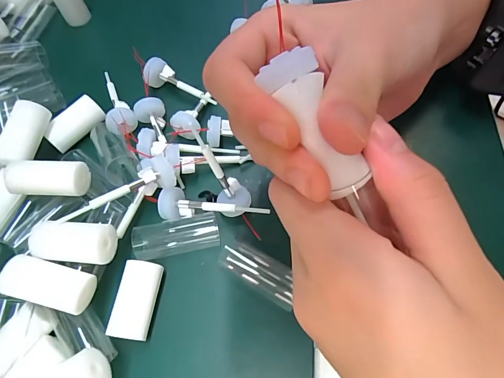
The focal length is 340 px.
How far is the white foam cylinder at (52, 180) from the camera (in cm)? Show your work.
Endpoints: (3, 177), (90, 179)
True size ≈ 5.1 cm
Size in pixels = √((90 - 3)² + (179 - 177)²) = 87 px
Distance = focal length · true size / size in pixels = 340 · 5.1 / 87 = 19.9 cm
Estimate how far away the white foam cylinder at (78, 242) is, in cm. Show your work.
Endpoints: (28, 238), (117, 245)
True size ≈ 5.0 cm
Size in pixels = √((117 - 28)² + (245 - 238)²) = 89 px
Distance = focal length · true size / size in pixels = 340 · 5.0 / 89 = 19.1 cm
